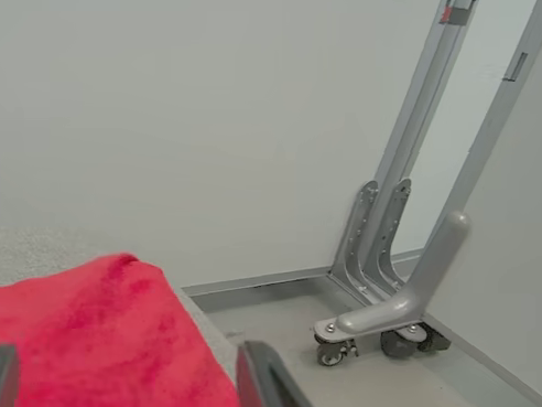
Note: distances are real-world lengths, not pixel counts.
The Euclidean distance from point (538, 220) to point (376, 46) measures 31.9 cm.
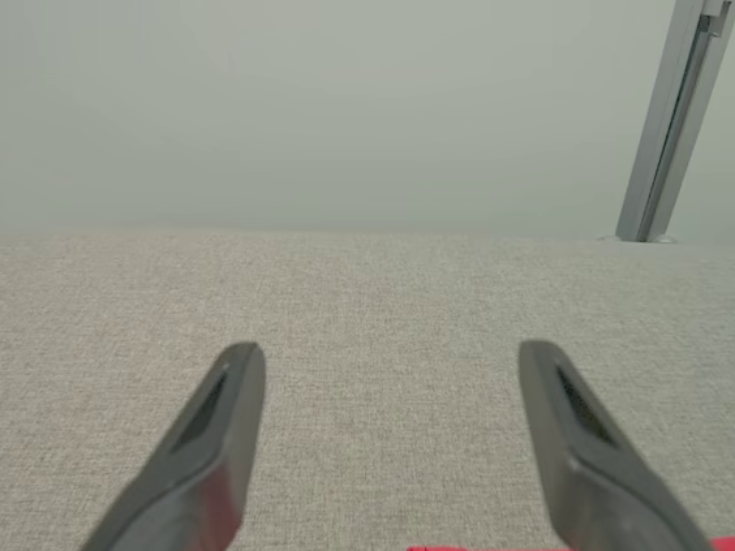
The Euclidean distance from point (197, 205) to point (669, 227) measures 56.5 cm.
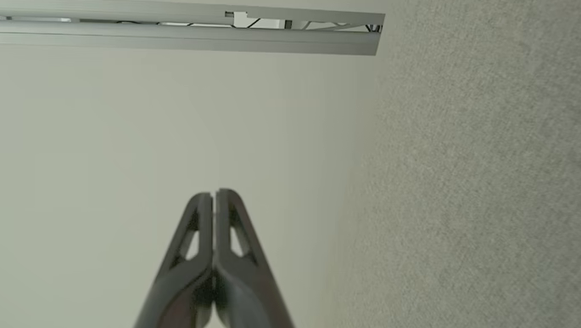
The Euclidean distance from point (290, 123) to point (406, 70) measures 45.8 cm.
